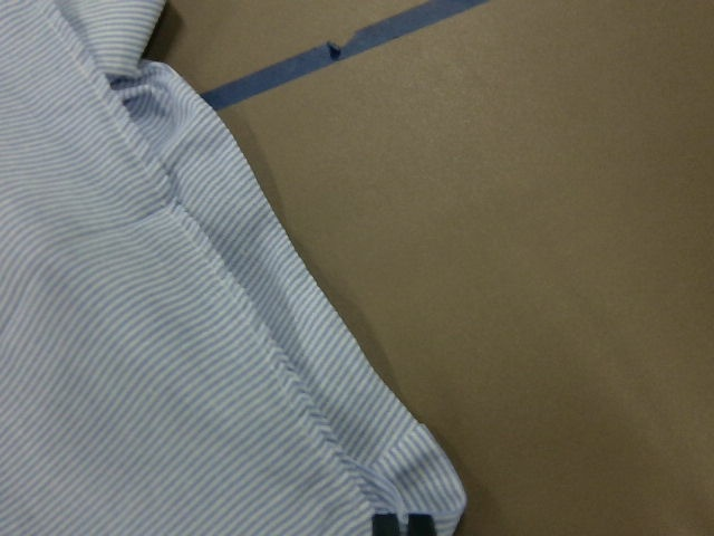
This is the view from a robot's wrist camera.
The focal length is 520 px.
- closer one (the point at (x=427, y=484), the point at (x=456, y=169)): The point at (x=427, y=484)
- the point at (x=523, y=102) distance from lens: 18.9 centimeters
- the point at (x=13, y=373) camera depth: 17.6 centimeters
